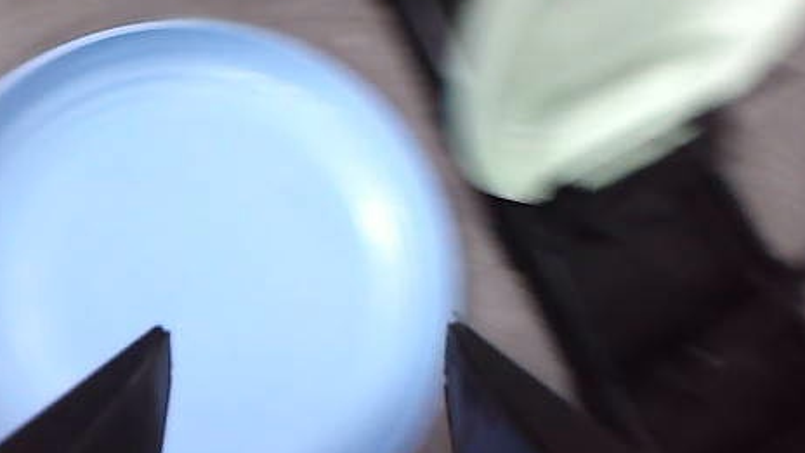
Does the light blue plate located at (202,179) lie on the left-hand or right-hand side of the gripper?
left
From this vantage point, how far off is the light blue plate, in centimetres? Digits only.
30.8
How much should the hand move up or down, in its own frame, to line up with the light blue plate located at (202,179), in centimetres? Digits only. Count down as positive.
4.5
